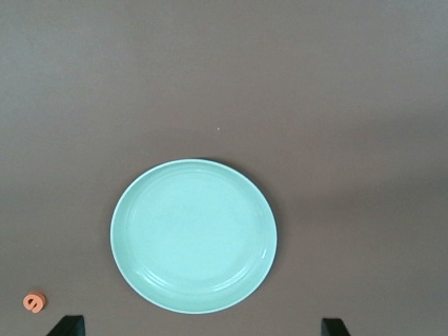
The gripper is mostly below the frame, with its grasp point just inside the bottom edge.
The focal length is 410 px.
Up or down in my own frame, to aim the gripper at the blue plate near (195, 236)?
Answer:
Go down.
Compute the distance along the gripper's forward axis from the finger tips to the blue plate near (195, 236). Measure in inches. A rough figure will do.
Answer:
13 inches ahead.
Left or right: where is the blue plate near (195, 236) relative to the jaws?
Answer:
Should be left.
